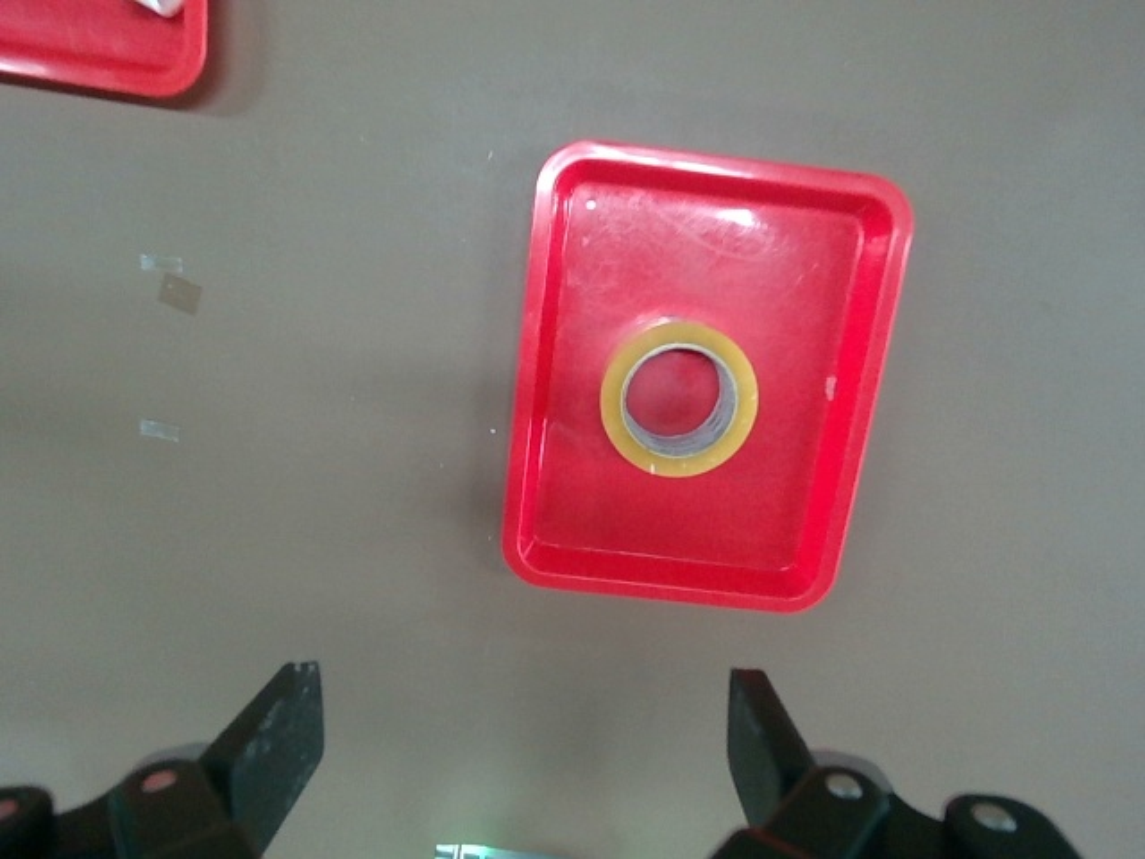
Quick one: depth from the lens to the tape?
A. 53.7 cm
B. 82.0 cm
A
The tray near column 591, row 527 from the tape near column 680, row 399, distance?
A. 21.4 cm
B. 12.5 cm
B
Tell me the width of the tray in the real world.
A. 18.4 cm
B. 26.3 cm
B
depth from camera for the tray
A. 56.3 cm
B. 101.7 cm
A
